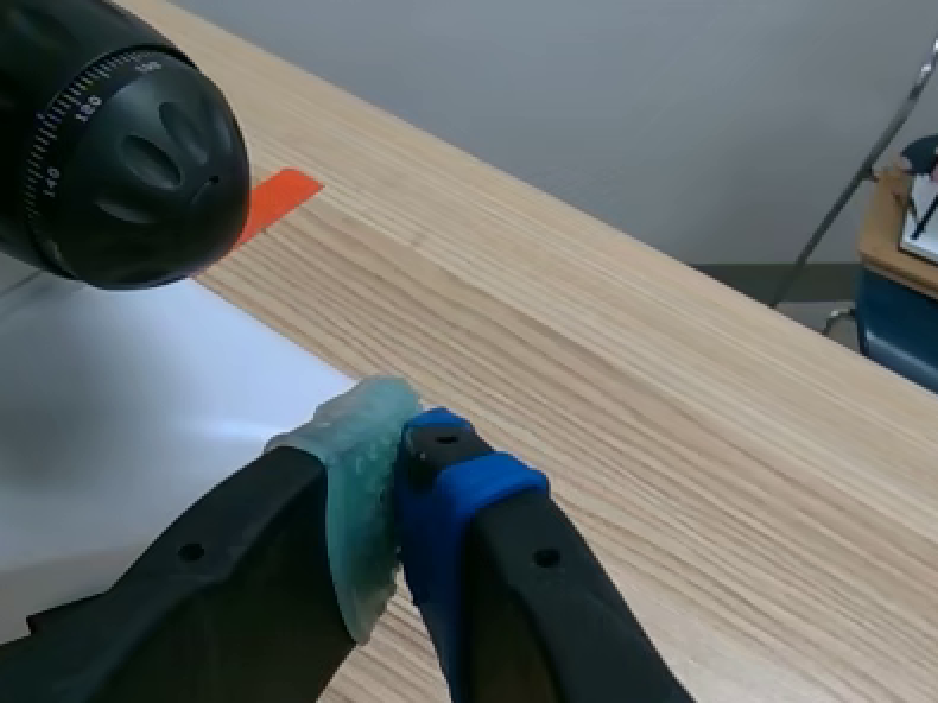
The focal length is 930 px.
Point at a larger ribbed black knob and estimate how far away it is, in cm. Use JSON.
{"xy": [8, 62], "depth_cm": 16.6}
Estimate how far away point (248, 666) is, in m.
0.093
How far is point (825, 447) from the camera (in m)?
0.340
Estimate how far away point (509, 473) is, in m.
0.104
